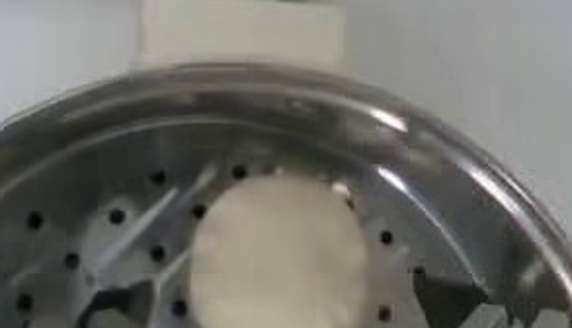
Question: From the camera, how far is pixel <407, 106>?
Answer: 0.232m.

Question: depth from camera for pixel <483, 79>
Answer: 0.488m.

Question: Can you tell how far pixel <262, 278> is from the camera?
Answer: 0.245m.

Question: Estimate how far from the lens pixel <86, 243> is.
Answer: 0.268m.

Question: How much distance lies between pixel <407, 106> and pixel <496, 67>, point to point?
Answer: 0.290m.

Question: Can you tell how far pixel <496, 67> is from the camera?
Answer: 0.492m.

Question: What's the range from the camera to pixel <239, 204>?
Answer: 0.255m.

